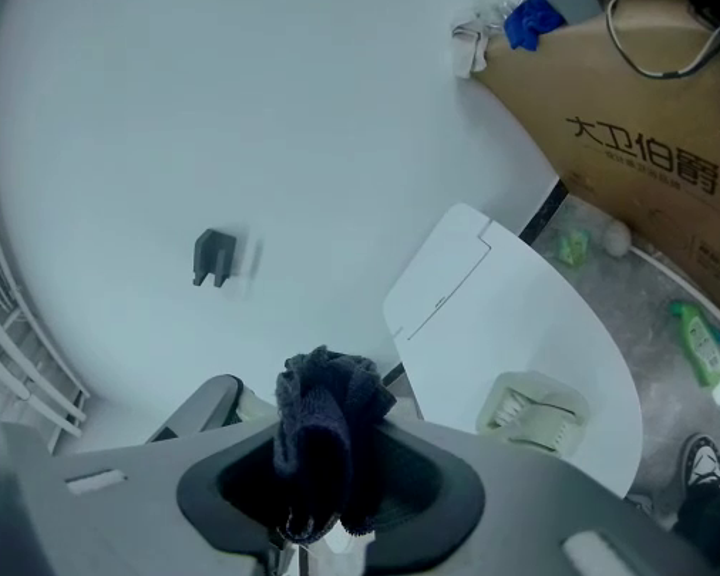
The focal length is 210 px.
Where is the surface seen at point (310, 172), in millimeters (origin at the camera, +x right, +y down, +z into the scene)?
(-128, -320, 547)

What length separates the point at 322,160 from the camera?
0.531 m

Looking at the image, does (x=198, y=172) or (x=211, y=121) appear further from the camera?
(x=198, y=172)

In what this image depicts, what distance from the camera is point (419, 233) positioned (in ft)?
2.345

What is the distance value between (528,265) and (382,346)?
0.815 meters

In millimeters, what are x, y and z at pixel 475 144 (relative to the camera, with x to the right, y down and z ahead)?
(351, -427, 551)

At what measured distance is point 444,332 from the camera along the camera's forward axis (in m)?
0.474

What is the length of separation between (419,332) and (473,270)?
0.201 m

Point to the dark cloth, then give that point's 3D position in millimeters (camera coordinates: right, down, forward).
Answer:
[323,403], at (-14, 48, 81)

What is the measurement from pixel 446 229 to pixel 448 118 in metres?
0.318

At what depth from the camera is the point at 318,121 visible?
0.469 m

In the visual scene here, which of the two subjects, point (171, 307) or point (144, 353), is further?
point (144, 353)

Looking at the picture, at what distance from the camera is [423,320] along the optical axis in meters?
0.543

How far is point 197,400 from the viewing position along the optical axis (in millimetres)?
108

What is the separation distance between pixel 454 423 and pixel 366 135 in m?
0.702

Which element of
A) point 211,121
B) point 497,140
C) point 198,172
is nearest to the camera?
point 211,121

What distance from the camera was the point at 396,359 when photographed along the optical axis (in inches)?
45.21

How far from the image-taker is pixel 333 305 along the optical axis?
0.851 m
